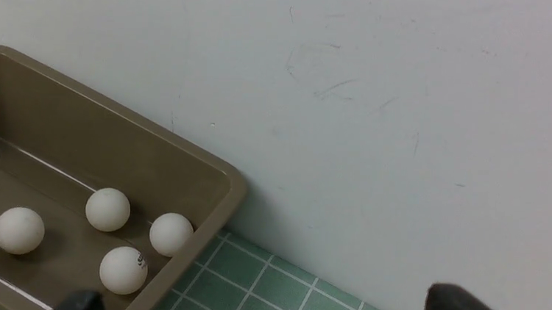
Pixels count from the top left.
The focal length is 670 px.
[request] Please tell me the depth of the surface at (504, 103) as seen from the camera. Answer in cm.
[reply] 48.3cm
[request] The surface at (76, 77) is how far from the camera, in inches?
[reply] 25.0in
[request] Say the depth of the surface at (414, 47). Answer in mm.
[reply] 485mm
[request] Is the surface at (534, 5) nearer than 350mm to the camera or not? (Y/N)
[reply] N
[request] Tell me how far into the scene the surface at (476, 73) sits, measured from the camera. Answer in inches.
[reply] 18.9in
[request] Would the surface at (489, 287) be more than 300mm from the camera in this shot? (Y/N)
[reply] Y
